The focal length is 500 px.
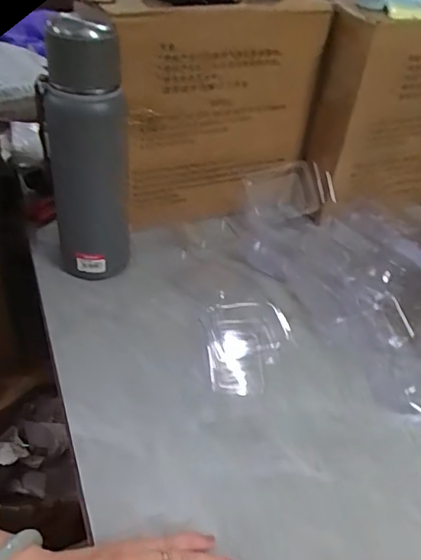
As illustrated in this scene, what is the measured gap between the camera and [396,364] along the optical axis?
1.750ft

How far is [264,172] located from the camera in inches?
28.27

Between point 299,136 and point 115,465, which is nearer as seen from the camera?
point 115,465

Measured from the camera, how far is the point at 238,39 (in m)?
0.58

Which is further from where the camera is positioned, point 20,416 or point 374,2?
point 20,416

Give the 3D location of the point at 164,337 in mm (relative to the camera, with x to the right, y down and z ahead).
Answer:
(-52, 65, 558)

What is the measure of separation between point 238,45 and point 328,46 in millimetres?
128

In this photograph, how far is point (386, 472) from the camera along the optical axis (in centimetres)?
44.7

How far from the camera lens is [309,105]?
0.69 m

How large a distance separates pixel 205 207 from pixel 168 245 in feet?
0.28

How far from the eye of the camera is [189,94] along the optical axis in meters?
0.59

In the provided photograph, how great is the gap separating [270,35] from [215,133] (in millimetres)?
129

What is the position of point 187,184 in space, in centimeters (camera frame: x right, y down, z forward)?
(-3.1, -13.0, 68.3)

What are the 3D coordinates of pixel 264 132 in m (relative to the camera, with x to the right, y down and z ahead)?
(0.073, -0.200, 0.684)

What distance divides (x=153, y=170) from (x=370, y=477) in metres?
0.44

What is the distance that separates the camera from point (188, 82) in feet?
1.89

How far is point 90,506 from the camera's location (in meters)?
0.39

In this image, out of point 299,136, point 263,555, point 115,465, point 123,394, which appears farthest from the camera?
point 299,136

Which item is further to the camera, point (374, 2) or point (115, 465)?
point (374, 2)

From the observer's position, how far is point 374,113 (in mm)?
645

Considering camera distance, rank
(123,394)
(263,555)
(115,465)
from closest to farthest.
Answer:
(263,555) → (115,465) → (123,394)

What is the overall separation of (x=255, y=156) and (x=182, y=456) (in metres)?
0.43

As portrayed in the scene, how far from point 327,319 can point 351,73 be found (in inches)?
12.91
